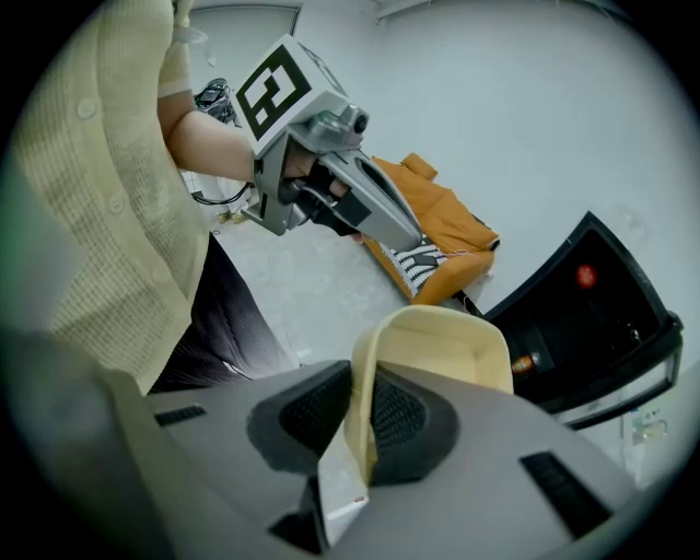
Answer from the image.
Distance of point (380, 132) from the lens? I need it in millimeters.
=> about 1495 mm
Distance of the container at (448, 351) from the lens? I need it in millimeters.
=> about 138 mm
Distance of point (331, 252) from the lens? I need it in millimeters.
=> about 1377 mm
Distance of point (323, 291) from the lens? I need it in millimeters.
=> about 1115 mm
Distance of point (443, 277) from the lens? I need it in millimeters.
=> about 749 mm
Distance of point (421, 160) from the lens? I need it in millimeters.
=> about 1241 mm
